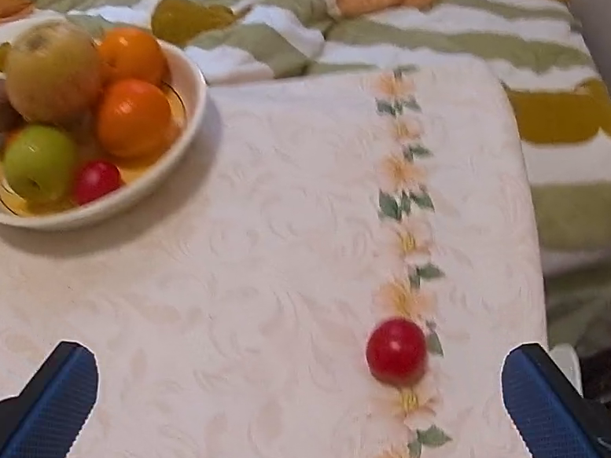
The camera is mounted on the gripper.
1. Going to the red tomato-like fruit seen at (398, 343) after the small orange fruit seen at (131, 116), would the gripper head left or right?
right
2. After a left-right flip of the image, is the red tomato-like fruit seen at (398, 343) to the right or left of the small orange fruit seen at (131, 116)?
left
